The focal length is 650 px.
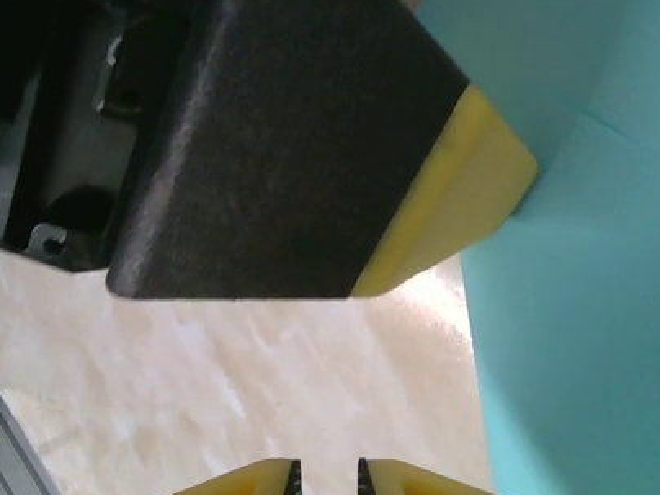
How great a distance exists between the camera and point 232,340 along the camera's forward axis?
179 millimetres

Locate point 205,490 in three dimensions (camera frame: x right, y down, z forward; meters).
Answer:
(-0.015, 0.030, 0.079)

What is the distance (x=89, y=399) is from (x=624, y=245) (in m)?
0.20

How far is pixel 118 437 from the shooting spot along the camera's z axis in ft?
0.74

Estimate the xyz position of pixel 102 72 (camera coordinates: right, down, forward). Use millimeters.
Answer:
(-26, -20, 72)

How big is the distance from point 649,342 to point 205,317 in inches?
4.69

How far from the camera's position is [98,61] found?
72 mm

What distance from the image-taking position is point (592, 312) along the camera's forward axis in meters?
0.11

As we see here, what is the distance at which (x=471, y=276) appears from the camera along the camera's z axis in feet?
0.42

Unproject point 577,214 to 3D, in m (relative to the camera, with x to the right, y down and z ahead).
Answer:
(0.044, -0.006, 0.114)

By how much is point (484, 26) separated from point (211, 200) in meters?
0.07

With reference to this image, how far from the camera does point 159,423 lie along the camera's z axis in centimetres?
20.8

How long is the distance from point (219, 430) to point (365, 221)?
0.396ft

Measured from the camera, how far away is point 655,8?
4.04 inches

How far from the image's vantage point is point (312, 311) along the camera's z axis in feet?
0.52

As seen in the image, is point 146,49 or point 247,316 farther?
point 247,316

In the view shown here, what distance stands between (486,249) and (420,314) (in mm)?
21

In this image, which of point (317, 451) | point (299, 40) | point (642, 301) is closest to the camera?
point (299, 40)

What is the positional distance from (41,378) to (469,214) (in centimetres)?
21.9

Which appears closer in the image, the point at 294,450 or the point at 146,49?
the point at 146,49

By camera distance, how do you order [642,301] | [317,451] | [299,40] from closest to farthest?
[299,40] → [642,301] → [317,451]

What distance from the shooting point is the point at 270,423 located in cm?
17.3

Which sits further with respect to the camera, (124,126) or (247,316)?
(247,316)
